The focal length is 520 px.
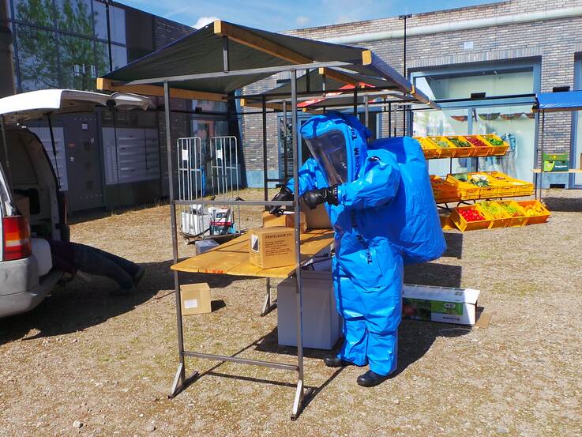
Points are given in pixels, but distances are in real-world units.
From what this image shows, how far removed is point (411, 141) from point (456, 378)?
72.1 inches

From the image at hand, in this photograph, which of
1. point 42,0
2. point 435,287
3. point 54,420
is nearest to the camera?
point 54,420

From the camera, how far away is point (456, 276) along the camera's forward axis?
6.66m

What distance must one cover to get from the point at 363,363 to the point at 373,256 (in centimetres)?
95

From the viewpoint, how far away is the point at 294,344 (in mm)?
4563

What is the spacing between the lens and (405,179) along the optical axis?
12.3 feet

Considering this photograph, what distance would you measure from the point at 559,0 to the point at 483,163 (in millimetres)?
5023

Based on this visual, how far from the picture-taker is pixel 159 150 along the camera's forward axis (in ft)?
50.4

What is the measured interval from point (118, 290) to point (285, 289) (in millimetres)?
2776

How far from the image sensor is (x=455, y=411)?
3.41m

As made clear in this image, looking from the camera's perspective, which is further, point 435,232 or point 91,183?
point 91,183

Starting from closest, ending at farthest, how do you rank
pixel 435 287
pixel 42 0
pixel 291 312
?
1. pixel 291 312
2. pixel 435 287
3. pixel 42 0

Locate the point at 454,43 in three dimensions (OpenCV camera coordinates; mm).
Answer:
(5124, -5493, 16045)

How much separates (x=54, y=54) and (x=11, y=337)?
9014 mm

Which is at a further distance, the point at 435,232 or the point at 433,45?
the point at 433,45

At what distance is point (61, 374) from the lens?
420cm

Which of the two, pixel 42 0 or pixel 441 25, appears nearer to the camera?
pixel 42 0

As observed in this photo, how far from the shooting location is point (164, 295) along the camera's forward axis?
622cm

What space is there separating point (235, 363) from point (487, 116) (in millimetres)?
14086

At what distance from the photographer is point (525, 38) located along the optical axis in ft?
49.7

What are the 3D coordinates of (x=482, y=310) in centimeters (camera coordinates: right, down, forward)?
(200, 96, 536)

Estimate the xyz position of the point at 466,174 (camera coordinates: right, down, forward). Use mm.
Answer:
(3683, -929, 10748)

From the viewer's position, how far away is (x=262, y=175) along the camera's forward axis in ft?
62.4
